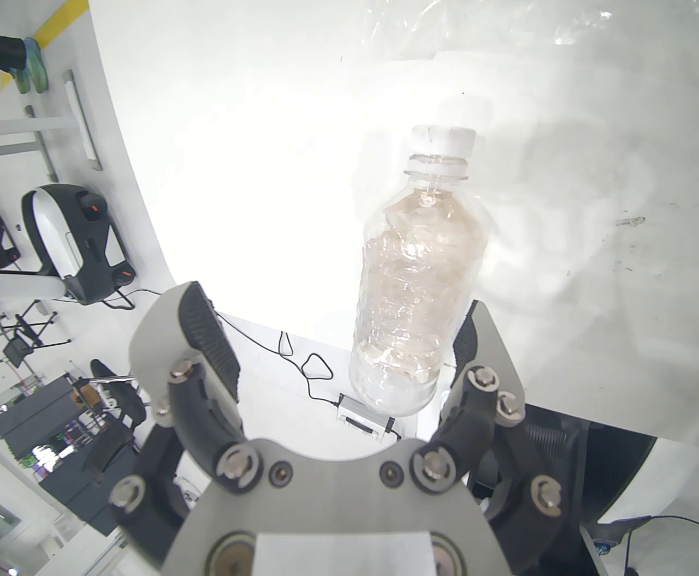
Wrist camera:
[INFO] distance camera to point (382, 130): 16.1 cm.
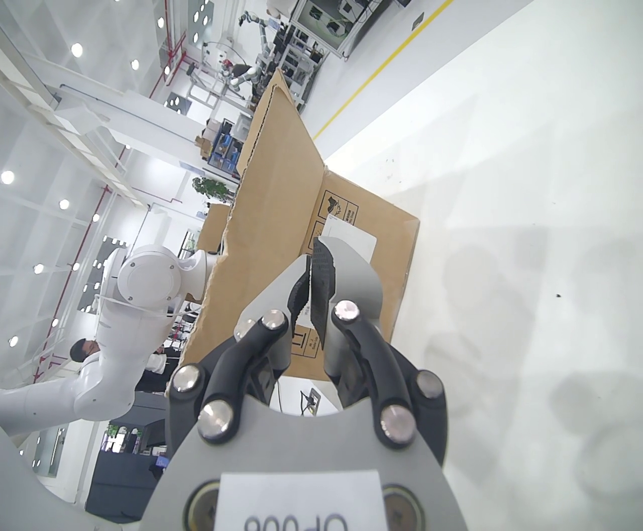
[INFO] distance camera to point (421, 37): 168.2 cm.
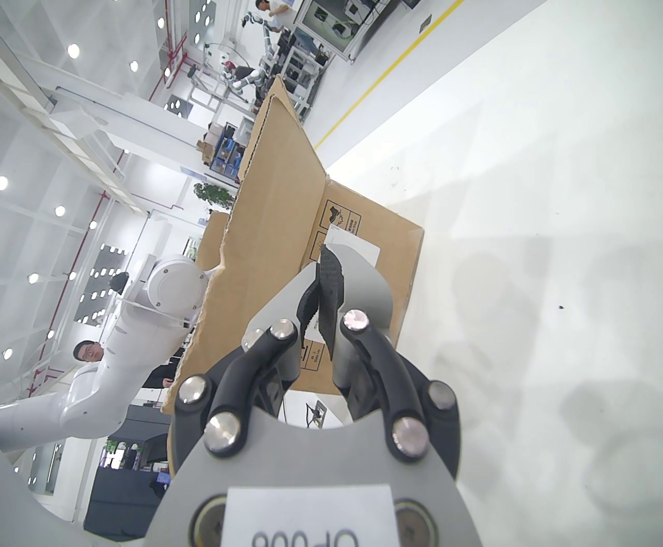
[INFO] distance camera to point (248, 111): 557.9 cm.
